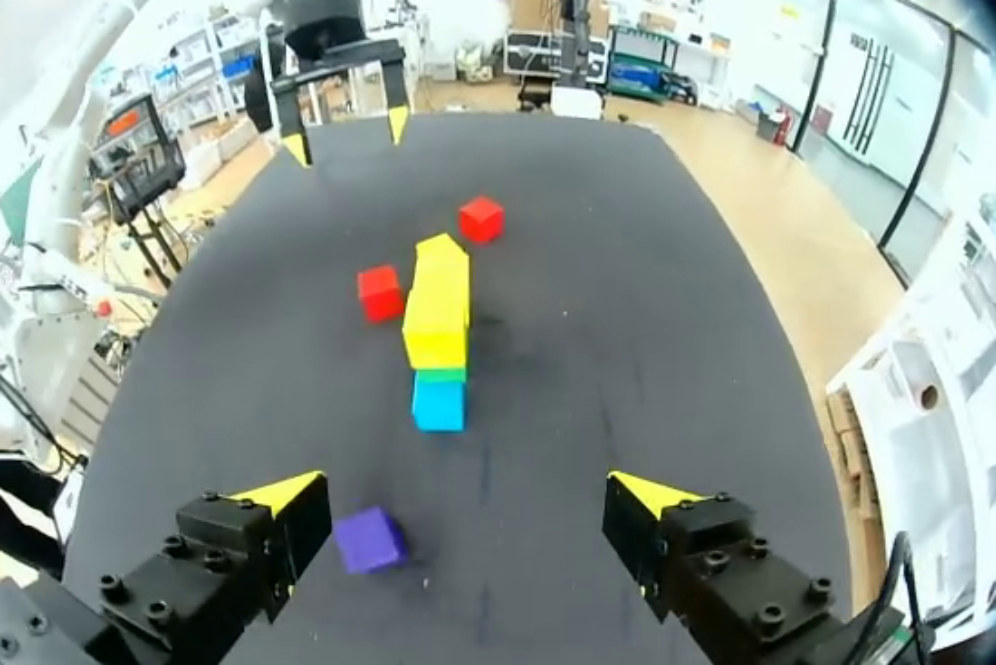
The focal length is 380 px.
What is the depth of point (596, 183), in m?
0.437
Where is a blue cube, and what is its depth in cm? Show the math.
Pixel: (439, 401)
Endpoints: (413, 402), (464, 402)
Size in the image = 464 - 413 = 51 px
True size ≈ 3.1 cm
Distance = focal length · true size / size in the image = 380 · 3.1 / 51 = 23.1 cm
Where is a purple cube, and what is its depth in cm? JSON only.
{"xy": [370, 539], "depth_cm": 17.8}
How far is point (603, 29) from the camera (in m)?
2.470
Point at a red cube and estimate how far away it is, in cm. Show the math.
Pixel: (379, 289)
Endpoints: (372, 268), (387, 318)
Size in the image = √((387 - 372)² + (318 - 268)²) = 52 px
True size ≈ 4.3 cm
Distance = focal length · true size / size in the image = 380 · 4.3 / 52 = 31.4 cm
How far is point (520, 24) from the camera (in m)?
2.590
